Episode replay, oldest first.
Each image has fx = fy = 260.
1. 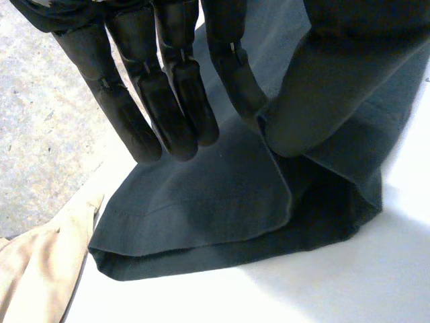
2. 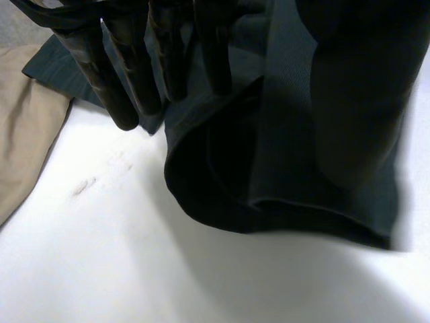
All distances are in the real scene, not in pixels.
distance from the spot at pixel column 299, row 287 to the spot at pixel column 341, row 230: 4.0 cm
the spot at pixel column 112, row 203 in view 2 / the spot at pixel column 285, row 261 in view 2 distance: 14.7 cm
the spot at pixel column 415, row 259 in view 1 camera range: 12.0 cm
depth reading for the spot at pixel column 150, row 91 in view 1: 11.9 cm
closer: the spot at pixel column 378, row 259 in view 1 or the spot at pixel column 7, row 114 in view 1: the spot at pixel column 378, row 259 in view 1
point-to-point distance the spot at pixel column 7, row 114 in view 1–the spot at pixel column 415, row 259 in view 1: 64.2 cm
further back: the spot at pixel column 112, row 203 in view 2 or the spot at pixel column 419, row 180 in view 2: the spot at pixel column 112, row 203 in view 2
